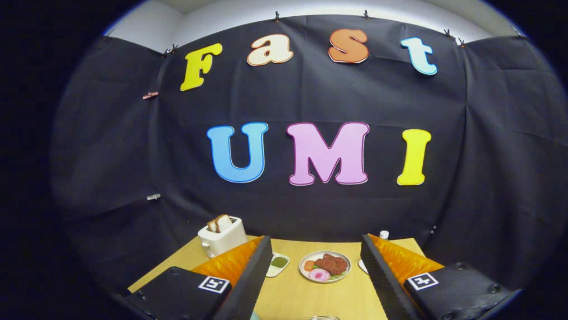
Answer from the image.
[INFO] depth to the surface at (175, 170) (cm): 103.9
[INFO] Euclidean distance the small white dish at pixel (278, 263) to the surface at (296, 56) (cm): 109.5
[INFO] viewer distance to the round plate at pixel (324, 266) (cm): 57.4
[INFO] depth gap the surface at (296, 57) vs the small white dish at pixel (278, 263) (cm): 15.2
